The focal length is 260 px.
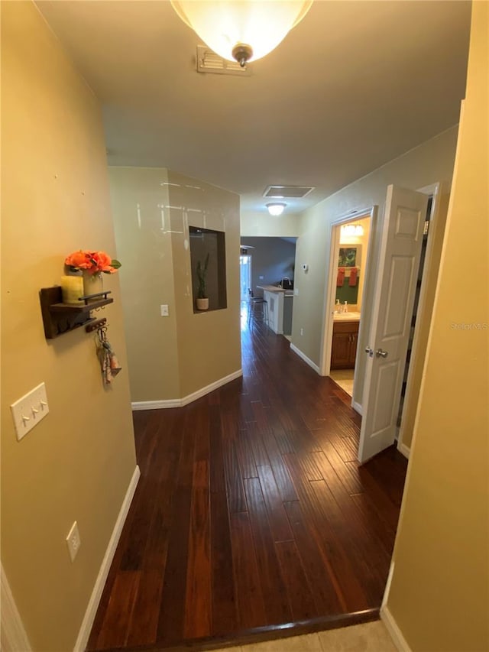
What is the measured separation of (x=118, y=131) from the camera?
6.01 feet

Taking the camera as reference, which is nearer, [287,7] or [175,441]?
[287,7]

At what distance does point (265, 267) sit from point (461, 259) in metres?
8.97

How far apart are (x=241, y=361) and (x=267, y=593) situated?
2.84m

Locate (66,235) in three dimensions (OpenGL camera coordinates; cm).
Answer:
(-76, 38, -110)

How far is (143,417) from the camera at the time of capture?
9.31ft

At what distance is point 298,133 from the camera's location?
1.85m

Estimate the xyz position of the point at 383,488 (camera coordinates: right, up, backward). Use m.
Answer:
(1.05, -1.23, -1.96)

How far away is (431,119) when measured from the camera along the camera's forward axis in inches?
66.1

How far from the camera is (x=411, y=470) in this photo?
1.09 meters

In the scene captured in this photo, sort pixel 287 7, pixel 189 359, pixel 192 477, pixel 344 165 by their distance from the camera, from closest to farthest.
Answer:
pixel 287 7, pixel 192 477, pixel 344 165, pixel 189 359

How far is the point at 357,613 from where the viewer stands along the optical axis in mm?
1254

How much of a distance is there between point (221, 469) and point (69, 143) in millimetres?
2306

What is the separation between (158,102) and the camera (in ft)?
4.94

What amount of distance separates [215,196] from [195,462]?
9.41ft

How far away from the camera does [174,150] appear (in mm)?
2143

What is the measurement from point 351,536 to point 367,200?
2953mm

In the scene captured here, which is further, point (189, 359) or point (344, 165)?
point (189, 359)

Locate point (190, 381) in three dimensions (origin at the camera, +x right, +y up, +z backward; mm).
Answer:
(-654, -668, -3152)

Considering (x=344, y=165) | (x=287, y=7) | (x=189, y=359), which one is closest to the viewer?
(x=287, y=7)

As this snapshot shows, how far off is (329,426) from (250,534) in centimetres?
142

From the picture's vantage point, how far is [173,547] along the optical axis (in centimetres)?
154

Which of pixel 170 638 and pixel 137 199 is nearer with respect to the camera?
pixel 170 638
